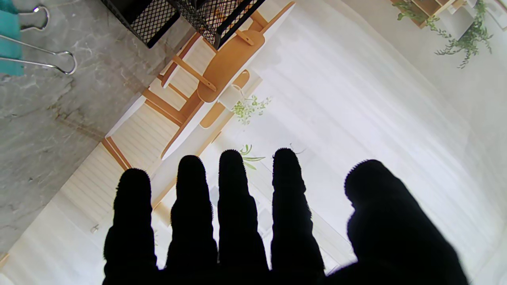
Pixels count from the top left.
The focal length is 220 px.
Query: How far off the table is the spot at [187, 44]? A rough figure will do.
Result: 0 mm
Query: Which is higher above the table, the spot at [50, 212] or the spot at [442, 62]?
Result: the spot at [442, 62]
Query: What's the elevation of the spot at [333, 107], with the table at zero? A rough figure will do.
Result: 305 mm
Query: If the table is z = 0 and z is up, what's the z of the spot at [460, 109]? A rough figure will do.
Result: 493 mm
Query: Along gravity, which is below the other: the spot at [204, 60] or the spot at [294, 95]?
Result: the spot at [204, 60]
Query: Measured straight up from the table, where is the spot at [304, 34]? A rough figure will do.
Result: 167 mm
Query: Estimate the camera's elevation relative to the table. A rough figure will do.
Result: 146 mm
